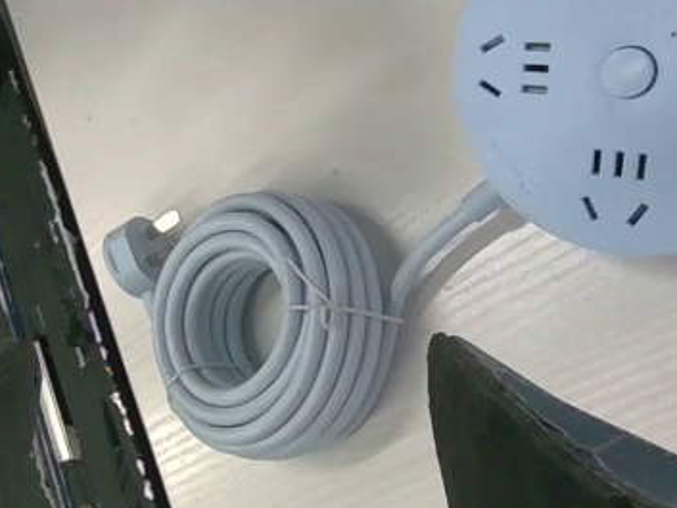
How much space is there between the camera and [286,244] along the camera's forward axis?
1.022 ft

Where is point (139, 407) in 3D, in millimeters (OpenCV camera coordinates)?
(-99, 75, 399)

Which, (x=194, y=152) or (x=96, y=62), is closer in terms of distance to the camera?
(x=194, y=152)

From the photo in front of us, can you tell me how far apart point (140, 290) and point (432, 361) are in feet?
0.812

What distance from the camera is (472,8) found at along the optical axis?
0.864 feet

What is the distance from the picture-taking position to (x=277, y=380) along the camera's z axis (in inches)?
11.90

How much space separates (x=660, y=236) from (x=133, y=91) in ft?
0.894

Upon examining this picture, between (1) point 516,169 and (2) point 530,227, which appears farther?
(2) point 530,227

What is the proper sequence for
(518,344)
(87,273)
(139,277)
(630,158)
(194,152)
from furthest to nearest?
(87,273) > (194,152) > (139,277) > (518,344) > (630,158)

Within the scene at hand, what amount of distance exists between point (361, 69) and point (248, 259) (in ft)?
0.298

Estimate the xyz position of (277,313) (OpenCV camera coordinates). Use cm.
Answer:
(-2.7, 2.5, 35.6)

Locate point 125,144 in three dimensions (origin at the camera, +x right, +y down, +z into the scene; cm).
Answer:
(-11.1, -5.7, 41.9)

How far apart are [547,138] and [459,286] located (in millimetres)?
73

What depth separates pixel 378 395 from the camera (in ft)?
1.069

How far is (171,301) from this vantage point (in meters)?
0.338

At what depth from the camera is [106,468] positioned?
0.406m

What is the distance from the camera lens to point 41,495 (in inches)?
16.83

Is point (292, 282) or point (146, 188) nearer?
point (292, 282)

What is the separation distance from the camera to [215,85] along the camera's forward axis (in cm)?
38.8

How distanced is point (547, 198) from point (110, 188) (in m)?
0.243

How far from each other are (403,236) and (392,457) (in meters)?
0.085

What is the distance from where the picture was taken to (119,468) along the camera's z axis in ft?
1.314

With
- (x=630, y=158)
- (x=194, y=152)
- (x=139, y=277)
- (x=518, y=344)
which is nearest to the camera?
(x=630, y=158)
